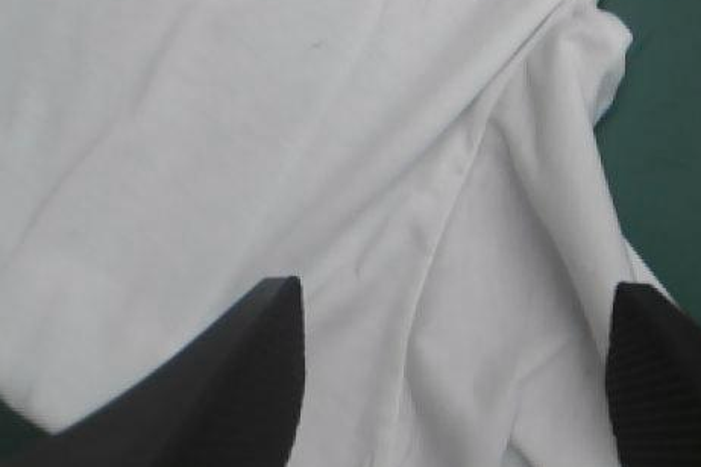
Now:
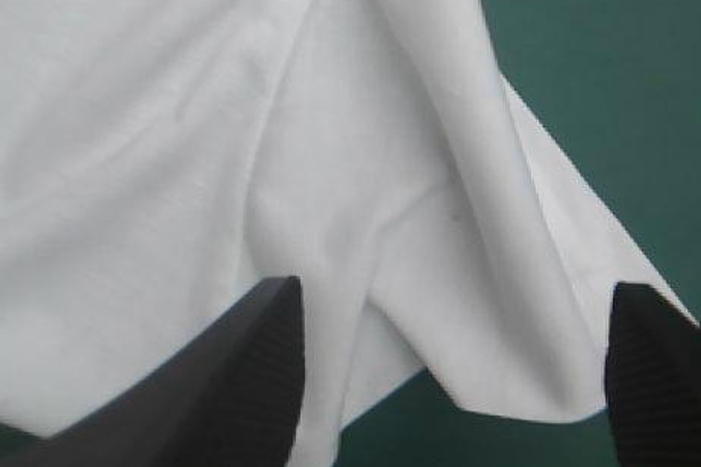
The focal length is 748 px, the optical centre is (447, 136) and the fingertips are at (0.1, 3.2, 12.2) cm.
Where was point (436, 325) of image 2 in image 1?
out of view
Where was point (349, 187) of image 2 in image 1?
[495, 338]
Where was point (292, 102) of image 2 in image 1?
[448, 261]
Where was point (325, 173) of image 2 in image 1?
[475, 325]
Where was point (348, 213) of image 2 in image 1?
[494, 361]
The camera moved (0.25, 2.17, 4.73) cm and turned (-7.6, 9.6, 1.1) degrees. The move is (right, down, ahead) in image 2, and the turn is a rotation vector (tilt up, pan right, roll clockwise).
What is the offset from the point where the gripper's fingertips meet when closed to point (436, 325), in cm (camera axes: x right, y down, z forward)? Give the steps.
Match in image 1: out of view, so can't triangulate
Estimated depth ≈ 23.7 cm
Right of the camera = (x - centre x) * depth / focal length = (436 - 447) * 23.7 / 748 = -0.3 cm
Down from the camera = (y - centre y) * depth / focal length = (325 - 136) * 23.7 / 748 = 6.0 cm
Offset = (right, down, depth) - fingertips = (-0.3, 6.0, 23.7) - (0.1, 3.2, 12.2) = (-0.4, 2.8, 11.5) cm
If I closed now, would that point be between the fingertips? no
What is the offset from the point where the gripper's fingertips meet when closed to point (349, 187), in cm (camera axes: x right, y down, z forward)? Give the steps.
Match in image 1: (495, 338)
Lens distortion: small
With the camera's turn undone = (495, 338) rotated by (7.6, -9.6, -1.1) degrees = (372, 235)
Shift in y = 235 - 187 = 48 px
Pixels from centre = 235 - 136 = 99 px
Depth = (focal length * move down - pixels from centre * move ahead) / shift = (748 * 2.17 - 99 * 4.73) / 48 = (1623.16 - 468.27) / 48 = 1154.89 / 48 = 24.1 cm
Right of the camera = (x - centre x) * depth / focal length = (349 - 447) * 24.1 / 748 = -3.2 cm
Down from the camera = (y - centre y) * depth / focal length = (187 - 136) * 24.1 / 748 = 1.6 cm
Offset = (right, down, depth) - fingertips = (-3.2, 1.6, 24.1) - (0.1, 3.2, 12.2) = (-3.3, -1.6, 11.9) cm
If I closed now, would that point be between the fingertips? no
